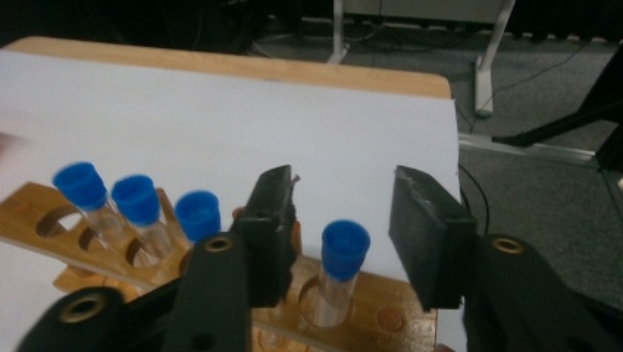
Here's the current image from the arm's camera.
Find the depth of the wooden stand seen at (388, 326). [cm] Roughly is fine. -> 12
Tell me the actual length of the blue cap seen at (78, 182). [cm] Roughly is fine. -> 2
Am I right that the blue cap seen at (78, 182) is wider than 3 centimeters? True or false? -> False
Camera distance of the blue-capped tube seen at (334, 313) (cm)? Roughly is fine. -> 13
